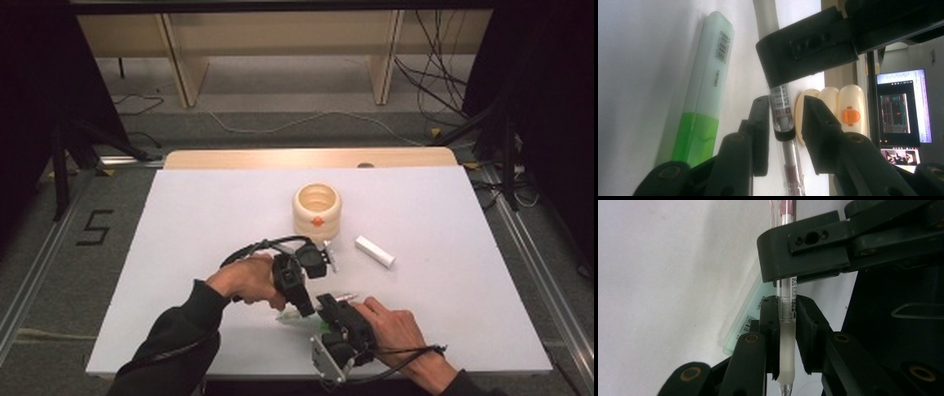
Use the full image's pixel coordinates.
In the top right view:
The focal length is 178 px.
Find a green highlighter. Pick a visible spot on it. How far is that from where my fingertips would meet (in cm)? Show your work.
Where the fingertips would meet: pixel (784, 108), depth ≈ 11.2 cm
Green highlighter: pixel (705, 94), depth ≈ 11.3 cm
Forward = object depth − fingertip depth = 11.3 − 11.2 = 0.1 cm
Right of the fingertips ≈ -5.1 cm
Down from the fingertips ≈ -0.9 cm
Straight-line distance = √(forward² + right² + down²) = √(0.1² + (-5.1)² + (-0.9)²) = 5.2 cm
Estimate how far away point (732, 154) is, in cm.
6.0
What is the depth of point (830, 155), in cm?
7.4
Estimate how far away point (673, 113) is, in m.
0.11
